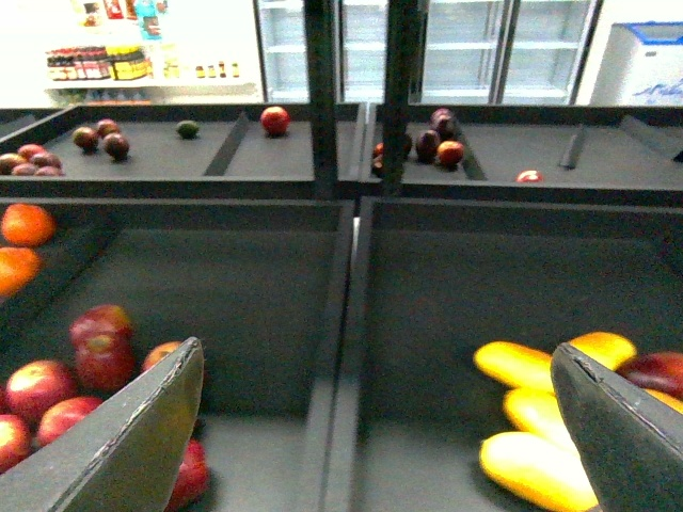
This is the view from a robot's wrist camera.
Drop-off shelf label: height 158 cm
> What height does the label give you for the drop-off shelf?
The label gives a height of 158 cm.
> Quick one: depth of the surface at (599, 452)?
0.083 m
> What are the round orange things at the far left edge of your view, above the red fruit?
They look like oranges or tangerines.
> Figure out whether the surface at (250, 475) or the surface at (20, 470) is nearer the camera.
The surface at (20, 470)
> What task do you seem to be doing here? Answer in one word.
Sorting
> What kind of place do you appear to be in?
It looks like a grocery store with dark produce bins.
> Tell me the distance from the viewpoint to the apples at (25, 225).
0.859 m
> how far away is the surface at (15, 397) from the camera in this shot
0.506 m
